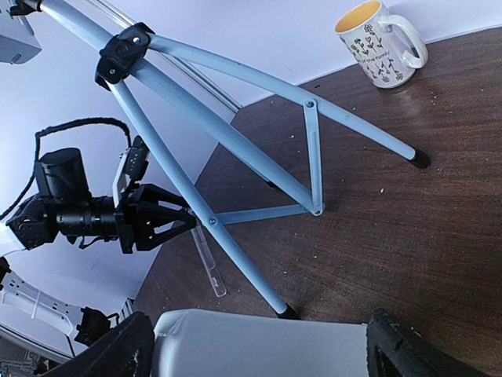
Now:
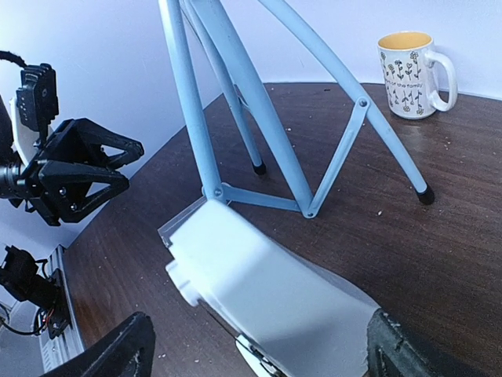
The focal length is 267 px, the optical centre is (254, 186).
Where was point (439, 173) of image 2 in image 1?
[431, 131]
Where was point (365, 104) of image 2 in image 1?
[312, 104]
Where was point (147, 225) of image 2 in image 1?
[194, 260]
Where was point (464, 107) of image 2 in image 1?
[443, 54]
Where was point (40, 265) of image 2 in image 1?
[112, 319]
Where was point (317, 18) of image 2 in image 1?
[282, 24]
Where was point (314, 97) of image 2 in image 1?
hidden
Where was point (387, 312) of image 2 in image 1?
[404, 284]
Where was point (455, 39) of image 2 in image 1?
out of view
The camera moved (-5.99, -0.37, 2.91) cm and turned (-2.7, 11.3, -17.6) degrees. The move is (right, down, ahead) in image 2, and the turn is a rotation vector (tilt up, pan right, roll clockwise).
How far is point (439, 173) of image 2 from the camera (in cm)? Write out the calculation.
Match in image 1: (431, 131)
Lens distortion: too large to triangulate
Depth ≈ 27.8 cm
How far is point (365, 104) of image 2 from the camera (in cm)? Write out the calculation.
Match in image 1: (312, 104)
Lens distortion: too large to triangulate
Depth ≈ 19.3 cm
